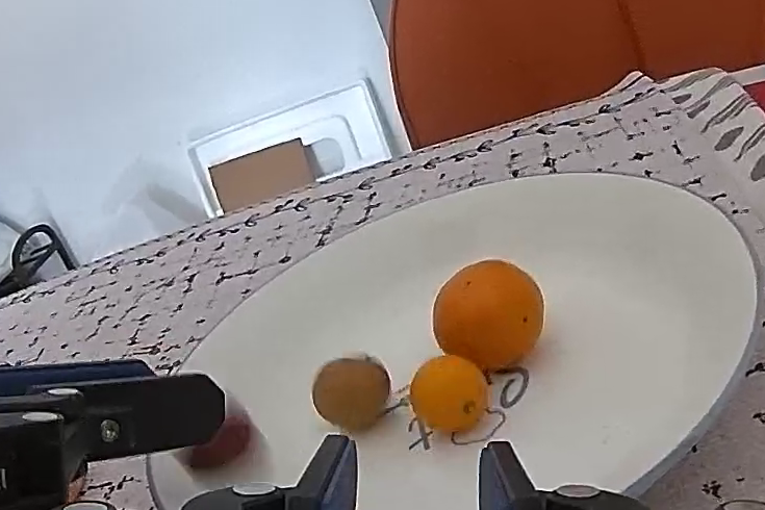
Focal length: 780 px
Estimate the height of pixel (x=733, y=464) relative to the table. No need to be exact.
0 cm.
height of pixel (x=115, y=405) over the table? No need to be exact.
10 cm.
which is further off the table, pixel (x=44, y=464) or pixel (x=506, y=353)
Pixel (x=44, y=464).
